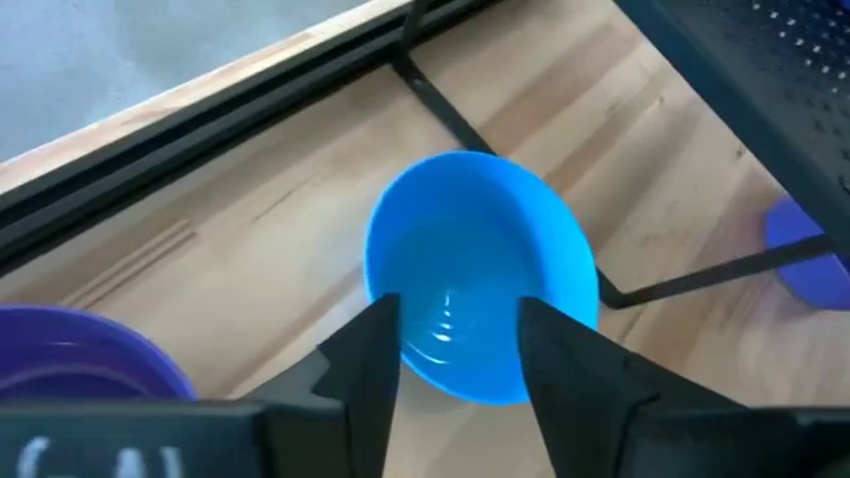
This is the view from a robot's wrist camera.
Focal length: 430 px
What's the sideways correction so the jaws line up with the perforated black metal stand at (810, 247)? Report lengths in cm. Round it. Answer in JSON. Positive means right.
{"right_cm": 14}

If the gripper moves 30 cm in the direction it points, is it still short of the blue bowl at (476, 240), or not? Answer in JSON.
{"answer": false}

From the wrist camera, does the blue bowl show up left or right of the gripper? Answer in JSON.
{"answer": "right"}

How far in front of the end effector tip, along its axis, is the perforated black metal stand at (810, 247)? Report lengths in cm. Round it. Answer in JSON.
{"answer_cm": 7}

